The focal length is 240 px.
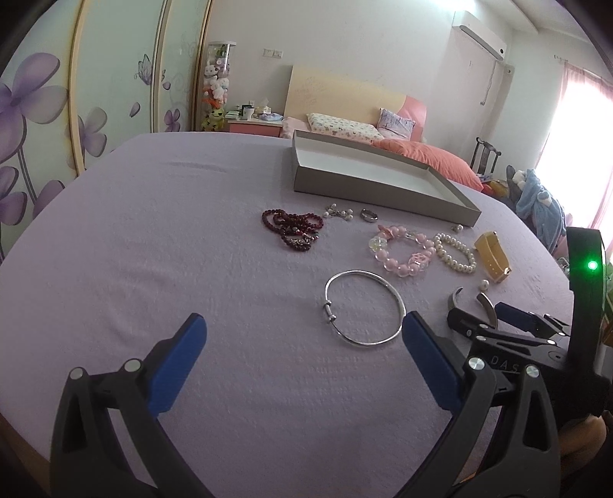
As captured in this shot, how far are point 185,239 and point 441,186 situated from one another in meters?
0.48

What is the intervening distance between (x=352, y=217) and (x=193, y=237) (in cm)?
16.9

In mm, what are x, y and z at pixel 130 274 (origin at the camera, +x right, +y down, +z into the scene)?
(-137, 20, 146)

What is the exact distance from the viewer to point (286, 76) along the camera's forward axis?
1.75m

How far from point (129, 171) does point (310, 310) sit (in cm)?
32.8

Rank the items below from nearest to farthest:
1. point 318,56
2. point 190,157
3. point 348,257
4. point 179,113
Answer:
1. point 348,257
2. point 190,157
3. point 179,113
4. point 318,56

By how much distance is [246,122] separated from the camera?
1699 millimetres

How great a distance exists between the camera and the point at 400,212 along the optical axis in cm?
30.9

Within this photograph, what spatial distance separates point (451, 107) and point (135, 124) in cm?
304.7

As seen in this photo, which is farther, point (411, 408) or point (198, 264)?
point (198, 264)

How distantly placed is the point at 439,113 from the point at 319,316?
294.2cm

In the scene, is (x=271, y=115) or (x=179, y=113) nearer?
(x=179, y=113)

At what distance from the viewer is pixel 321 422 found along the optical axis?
0.10 meters

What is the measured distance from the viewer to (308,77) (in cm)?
173.0

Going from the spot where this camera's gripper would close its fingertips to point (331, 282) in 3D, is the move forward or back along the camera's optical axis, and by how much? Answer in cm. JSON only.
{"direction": "forward", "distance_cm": 5.5}

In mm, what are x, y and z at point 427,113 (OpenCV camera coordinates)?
(1378, -1537, 2076)

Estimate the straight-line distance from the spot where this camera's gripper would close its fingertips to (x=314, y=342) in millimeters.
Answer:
29

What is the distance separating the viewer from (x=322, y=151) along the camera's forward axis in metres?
0.43

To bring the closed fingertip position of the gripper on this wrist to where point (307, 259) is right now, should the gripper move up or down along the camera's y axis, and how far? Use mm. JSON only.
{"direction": "up", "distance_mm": 27}

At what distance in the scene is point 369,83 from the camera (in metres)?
1.80

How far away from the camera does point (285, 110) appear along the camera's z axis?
1.91m

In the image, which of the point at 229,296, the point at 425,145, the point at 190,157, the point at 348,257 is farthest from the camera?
the point at 425,145

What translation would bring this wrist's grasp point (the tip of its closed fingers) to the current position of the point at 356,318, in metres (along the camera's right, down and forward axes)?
(0.037, 0.015, 0.033)

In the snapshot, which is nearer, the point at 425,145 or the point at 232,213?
the point at 232,213

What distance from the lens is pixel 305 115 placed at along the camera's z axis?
1.96 meters

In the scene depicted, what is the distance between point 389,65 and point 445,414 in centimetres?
263.9

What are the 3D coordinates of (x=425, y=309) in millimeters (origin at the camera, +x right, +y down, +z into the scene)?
(104, 52, 182)
